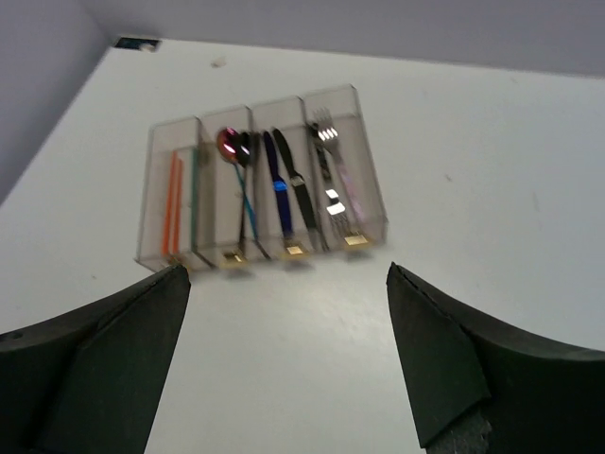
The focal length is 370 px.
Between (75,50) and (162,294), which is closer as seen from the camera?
(162,294)

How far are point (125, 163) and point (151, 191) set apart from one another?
8.7 cm

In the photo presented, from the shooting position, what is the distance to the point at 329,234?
454mm

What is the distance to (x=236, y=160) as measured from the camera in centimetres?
57.1

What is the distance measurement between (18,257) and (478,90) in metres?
0.764

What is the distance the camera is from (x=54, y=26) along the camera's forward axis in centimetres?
68.3

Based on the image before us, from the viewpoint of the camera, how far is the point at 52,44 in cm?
68.7

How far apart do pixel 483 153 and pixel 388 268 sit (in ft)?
0.715

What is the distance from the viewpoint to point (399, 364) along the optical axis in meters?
0.421

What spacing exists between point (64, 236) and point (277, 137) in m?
0.371

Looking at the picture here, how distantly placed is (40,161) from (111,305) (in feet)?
2.363

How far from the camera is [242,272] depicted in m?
0.503

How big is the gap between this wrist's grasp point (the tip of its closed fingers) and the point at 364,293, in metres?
0.329

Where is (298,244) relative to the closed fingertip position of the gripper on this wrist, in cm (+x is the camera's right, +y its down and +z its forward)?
(0.1, -0.2, 31.4)

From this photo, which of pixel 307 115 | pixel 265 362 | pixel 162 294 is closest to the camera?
pixel 162 294

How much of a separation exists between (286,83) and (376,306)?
409mm

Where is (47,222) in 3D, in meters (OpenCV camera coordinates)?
(-0.416, -0.016, 0.597)

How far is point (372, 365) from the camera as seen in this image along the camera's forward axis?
426 mm

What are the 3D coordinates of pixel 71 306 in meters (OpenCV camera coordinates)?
(-0.331, 0.106, 0.524)

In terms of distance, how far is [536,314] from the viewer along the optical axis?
41.8cm

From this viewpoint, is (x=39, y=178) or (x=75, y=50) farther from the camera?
(x=75, y=50)

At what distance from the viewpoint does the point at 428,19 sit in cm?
54.5

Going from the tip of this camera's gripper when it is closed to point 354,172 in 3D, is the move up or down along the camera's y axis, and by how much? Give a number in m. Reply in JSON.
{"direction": "up", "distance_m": 0.103}

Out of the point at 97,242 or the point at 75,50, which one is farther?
the point at 75,50

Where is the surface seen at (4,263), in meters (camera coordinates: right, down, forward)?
(-0.472, 0.048, 0.578)

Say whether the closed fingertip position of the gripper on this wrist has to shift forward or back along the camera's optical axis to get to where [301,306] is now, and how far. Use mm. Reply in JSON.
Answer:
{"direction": "forward", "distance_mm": 319}

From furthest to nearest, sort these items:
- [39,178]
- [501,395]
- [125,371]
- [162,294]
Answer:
[39,178] > [162,294] > [125,371] > [501,395]
